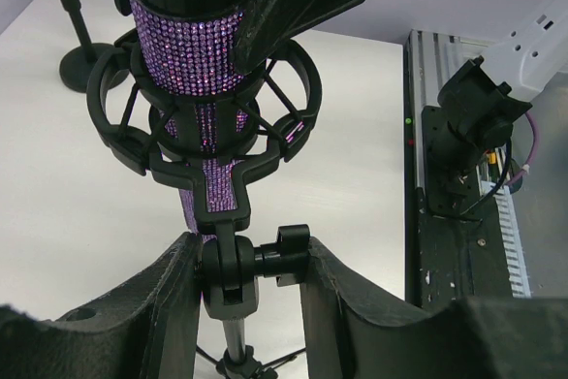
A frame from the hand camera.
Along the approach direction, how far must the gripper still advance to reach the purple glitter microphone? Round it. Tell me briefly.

Around 4 cm forward.

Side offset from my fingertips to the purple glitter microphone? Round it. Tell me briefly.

From here, 2 cm left.

